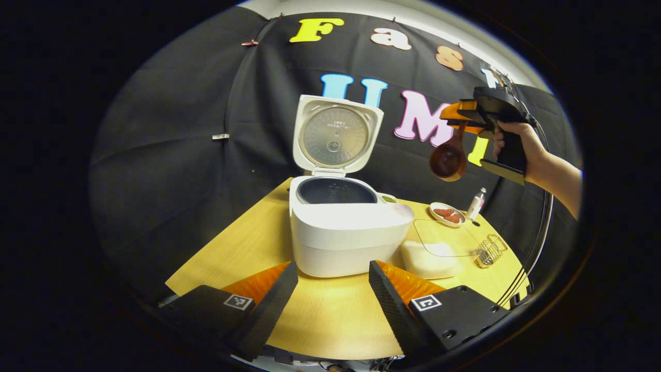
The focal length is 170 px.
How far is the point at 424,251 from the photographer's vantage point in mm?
373

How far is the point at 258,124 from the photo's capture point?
0.756 m

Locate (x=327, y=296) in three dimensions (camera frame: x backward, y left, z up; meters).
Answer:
(-0.265, 0.008, -0.241)

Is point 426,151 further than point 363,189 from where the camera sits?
Yes

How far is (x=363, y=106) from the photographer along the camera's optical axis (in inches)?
15.35

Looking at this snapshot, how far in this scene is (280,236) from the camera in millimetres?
420

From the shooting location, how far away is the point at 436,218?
0.605 meters

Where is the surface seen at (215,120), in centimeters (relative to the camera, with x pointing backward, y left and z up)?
(-61.6, 59.2, 40.0)

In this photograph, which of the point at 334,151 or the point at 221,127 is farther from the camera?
the point at 221,127

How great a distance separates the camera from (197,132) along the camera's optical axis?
1.734ft

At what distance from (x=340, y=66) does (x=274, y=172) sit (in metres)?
0.750

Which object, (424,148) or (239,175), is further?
(239,175)

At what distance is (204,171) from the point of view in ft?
2.106

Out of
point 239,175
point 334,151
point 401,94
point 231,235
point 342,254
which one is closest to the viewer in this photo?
point 342,254

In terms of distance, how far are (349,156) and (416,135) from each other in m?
0.478

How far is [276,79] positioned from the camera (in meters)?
0.645

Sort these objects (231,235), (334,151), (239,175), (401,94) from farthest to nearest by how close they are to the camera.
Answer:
(239,175) > (401,94) > (334,151) > (231,235)

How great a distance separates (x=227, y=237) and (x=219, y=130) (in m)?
0.665

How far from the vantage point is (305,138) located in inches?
17.02

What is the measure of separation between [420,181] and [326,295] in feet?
2.525

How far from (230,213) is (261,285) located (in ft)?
3.176

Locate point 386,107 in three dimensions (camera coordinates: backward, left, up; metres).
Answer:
(-0.689, -0.267, 0.459)

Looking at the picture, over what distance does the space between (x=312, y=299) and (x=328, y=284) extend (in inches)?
2.18
